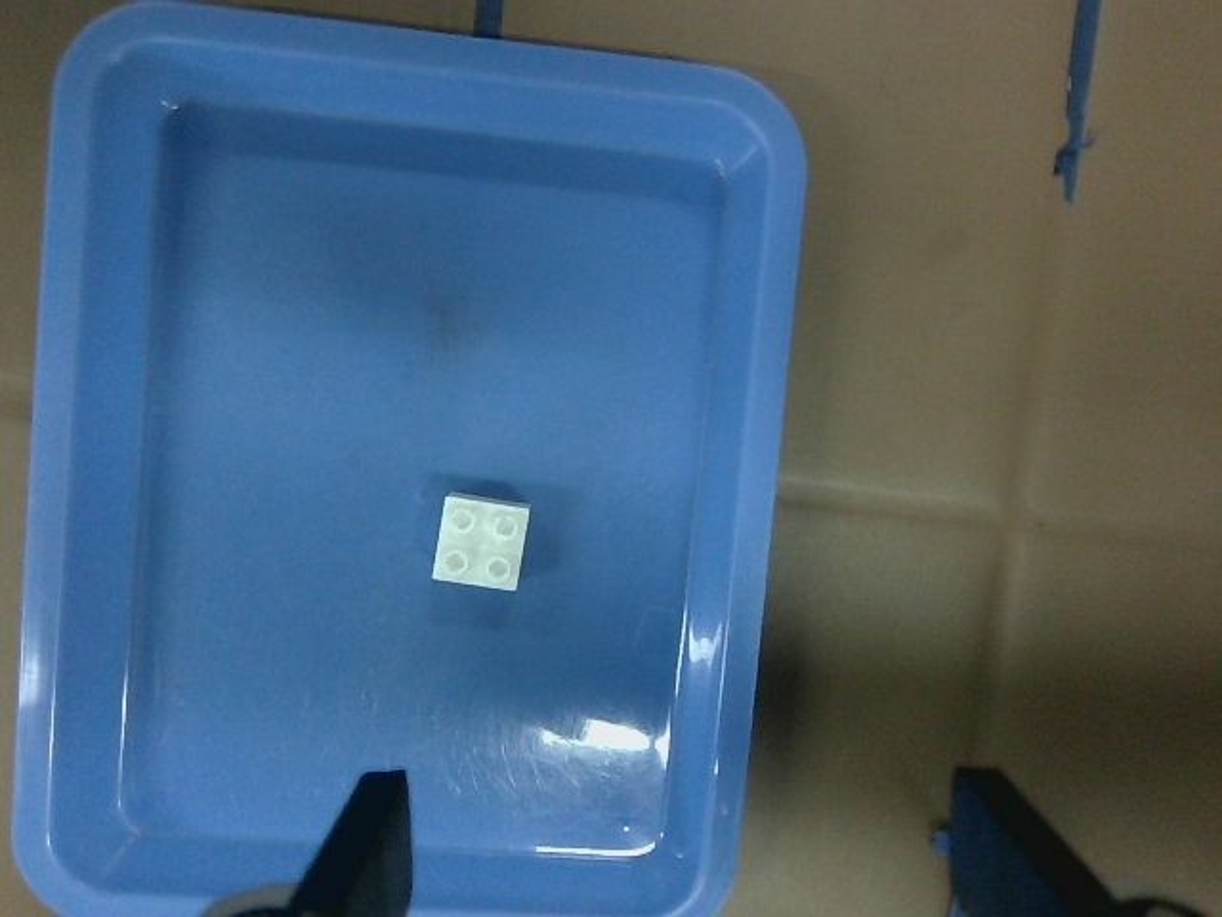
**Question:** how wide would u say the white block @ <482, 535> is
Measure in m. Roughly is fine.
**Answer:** I'd put it at 0.03 m.

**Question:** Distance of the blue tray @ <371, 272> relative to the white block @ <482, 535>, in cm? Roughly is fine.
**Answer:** The distance is about 11 cm.

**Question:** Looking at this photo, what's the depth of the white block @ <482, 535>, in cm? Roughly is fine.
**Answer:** It's 33 cm away.

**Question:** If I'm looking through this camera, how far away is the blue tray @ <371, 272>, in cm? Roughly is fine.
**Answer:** About 34 cm from the camera.

